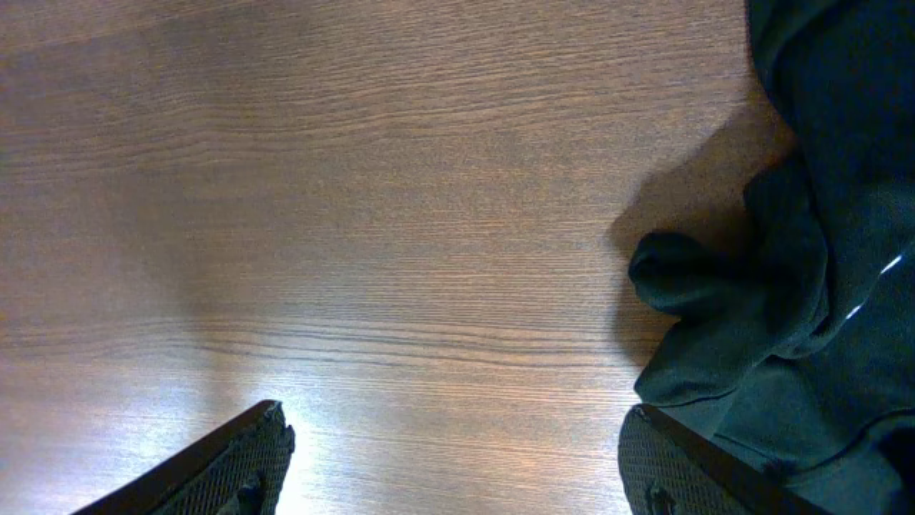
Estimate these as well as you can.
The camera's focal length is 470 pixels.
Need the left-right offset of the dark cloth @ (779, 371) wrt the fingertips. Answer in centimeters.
19.0 to the right

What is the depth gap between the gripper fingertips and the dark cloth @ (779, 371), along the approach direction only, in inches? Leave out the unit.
5.8

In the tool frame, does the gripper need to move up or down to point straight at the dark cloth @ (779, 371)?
down

